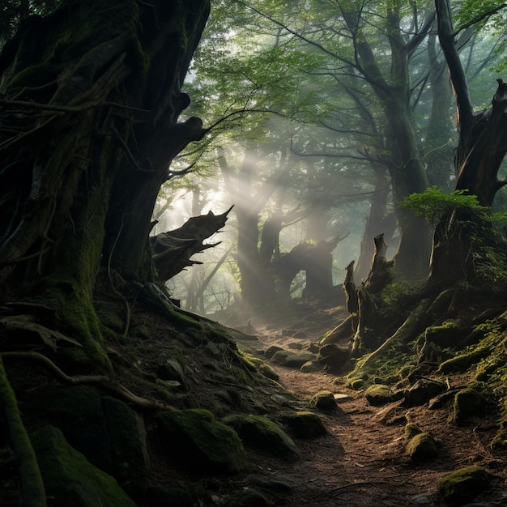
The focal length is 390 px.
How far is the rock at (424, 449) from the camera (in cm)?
394.9
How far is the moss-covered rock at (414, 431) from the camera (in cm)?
445.3
